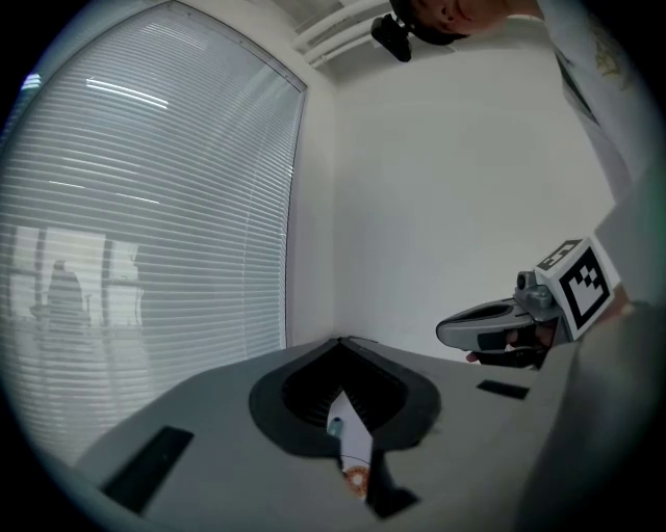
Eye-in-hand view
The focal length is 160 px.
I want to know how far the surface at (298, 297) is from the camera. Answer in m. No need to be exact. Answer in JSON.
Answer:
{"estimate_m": 0.61}
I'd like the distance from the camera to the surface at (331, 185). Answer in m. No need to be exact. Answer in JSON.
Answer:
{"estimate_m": 0.84}
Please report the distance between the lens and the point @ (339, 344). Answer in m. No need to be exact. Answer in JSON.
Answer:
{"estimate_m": 0.10}
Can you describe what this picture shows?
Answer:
A fisheye view of a white-walled room with closed blinds on the left, grey gripper parts in the foreground, and a person on the right holding a grey device with a black-and-white marker cube on it.
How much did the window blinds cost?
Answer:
The photo can't tell me that.
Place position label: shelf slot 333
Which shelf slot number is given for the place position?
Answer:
Slot 333
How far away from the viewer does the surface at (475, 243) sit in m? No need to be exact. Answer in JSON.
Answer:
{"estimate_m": 0.46}
